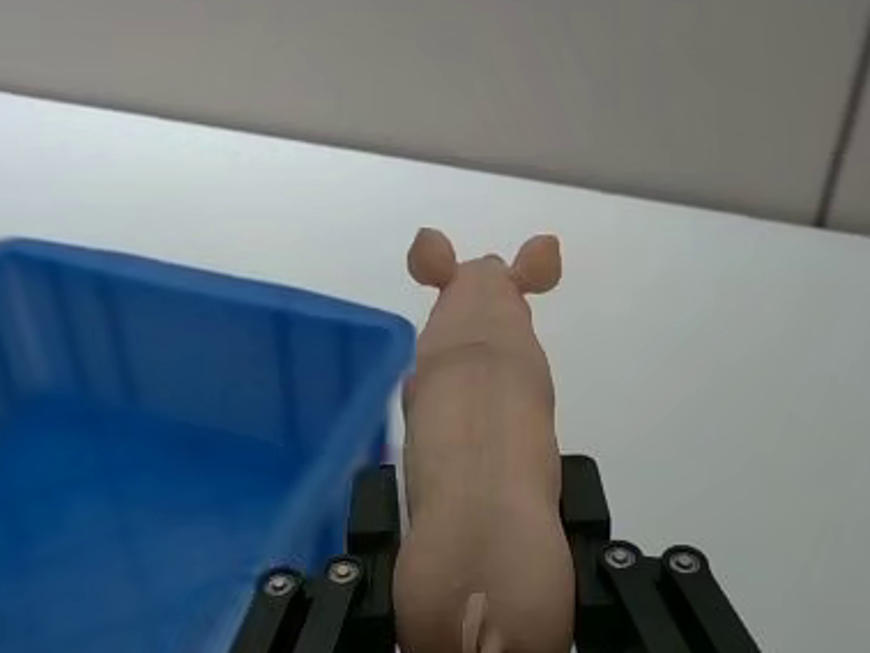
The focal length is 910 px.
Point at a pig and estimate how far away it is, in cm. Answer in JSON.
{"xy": [477, 424], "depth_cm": 14.8}
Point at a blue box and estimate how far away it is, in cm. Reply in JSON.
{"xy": [65, 311], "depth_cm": 36.0}
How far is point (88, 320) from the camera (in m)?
0.36
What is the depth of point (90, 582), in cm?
30.5
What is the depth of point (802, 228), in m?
0.53
